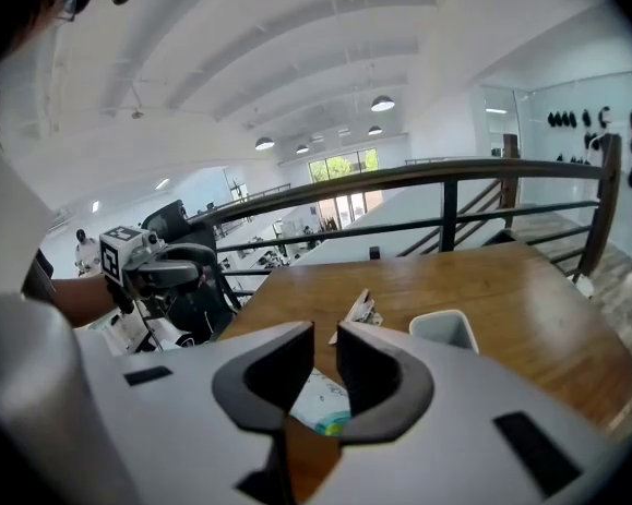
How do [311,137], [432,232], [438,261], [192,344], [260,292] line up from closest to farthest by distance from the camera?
[438,261] < [260,292] < [192,344] < [432,232] < [311,137]

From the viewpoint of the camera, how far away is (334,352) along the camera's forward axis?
0.314 m

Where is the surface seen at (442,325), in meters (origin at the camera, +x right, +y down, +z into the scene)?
(0.206, 0.125, 0.219)

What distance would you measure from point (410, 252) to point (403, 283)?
2001 millimetres

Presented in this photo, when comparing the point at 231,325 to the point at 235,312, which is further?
the point at 235,312

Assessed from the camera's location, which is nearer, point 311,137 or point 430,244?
point 430,244

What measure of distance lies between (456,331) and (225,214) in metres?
0.988

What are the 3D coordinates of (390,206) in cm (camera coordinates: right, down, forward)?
(96.4, -58.9, 195.9)

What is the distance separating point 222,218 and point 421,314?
954mm

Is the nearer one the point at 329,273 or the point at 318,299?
the point at 318,299

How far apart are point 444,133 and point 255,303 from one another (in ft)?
15.219

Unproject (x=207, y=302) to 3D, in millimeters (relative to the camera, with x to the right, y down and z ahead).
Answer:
(-579, 277, 790)

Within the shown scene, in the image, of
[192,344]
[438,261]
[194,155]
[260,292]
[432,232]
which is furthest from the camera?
[194,155]

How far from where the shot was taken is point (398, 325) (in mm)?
319

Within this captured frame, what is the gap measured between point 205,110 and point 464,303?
19.042 feet

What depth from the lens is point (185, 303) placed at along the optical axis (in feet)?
2.651

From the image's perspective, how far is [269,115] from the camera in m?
4.140

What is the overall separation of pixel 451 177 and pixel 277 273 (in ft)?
2.536

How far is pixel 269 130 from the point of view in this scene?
510.8cm

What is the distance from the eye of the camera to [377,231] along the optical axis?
2.222ft

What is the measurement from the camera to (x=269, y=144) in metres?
3.802

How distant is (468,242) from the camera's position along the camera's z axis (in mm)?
1798

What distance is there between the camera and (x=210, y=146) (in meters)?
3.968
